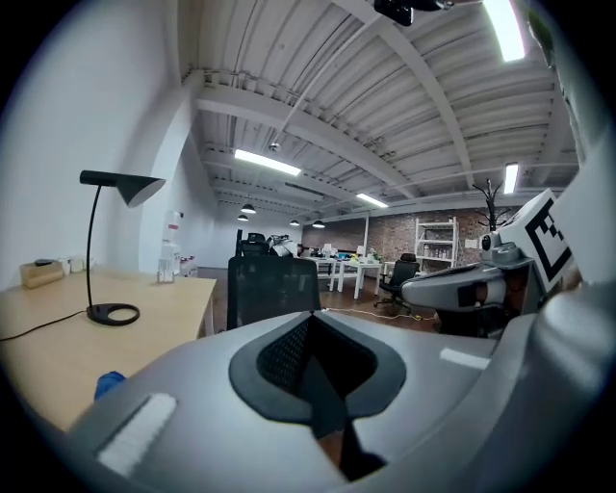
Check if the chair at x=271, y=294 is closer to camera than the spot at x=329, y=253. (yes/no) Yes.
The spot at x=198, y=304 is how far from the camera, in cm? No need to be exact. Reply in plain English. The distance between the lens and the spot at x=198, y=304 is 52 cm.
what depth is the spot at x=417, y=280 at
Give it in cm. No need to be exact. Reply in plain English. The z-distance from the camera to the spot at x=417, y=280 is 12 cm.
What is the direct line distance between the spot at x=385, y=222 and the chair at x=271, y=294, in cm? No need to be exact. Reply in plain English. Going straight from the spot at x=385, y=222 to the chair at x=271, y=294 covers 530 cm.
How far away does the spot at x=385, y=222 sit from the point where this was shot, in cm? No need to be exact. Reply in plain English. Seen from the camera, the spot at x=385, y=222 lies at a depth of 496 cm.
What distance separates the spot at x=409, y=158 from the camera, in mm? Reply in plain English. From the lens, the spot at x=409, y=158 is about 2415 mm away.
